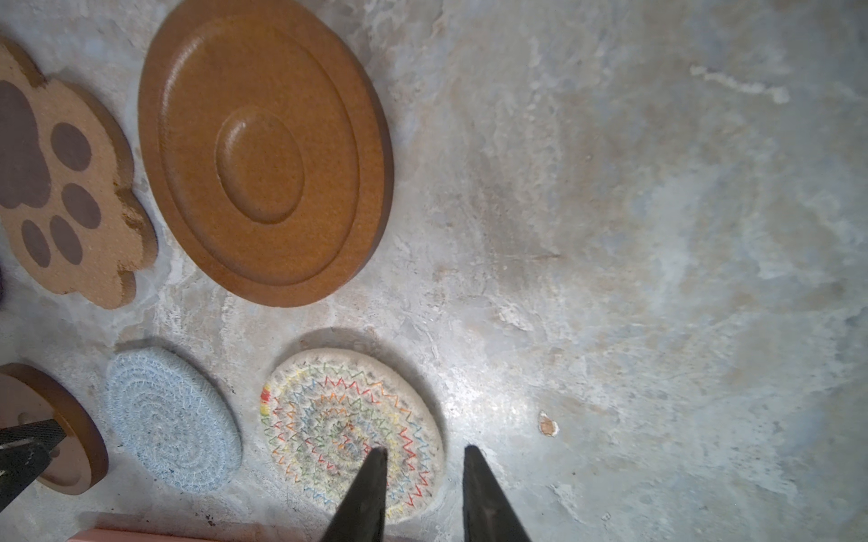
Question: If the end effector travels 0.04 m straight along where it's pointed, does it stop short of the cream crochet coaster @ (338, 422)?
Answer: Yes

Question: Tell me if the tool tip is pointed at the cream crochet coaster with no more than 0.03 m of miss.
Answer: No

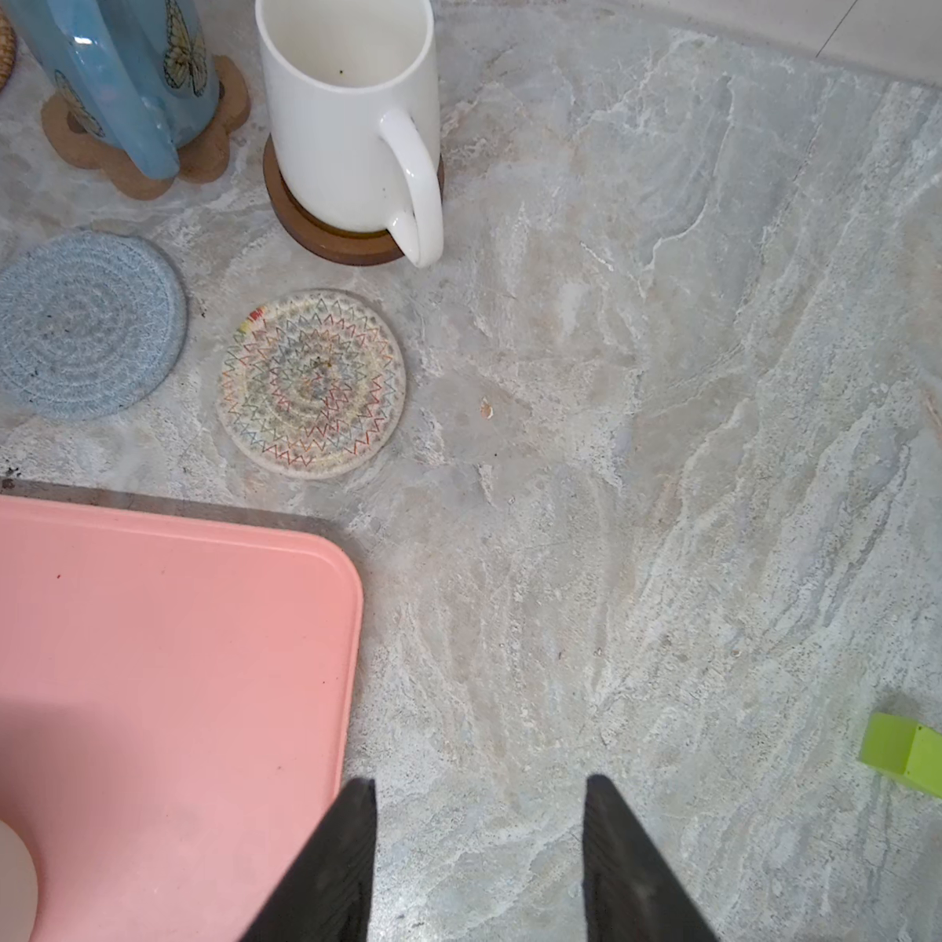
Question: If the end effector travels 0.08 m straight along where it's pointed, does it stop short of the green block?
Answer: Yes

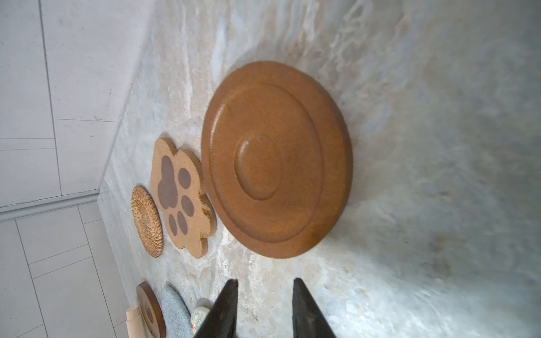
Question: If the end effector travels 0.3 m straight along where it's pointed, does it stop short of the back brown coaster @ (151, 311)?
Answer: No

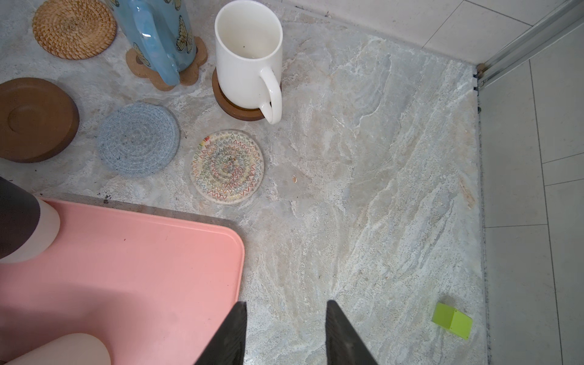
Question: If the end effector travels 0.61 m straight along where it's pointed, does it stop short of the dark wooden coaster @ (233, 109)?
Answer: No

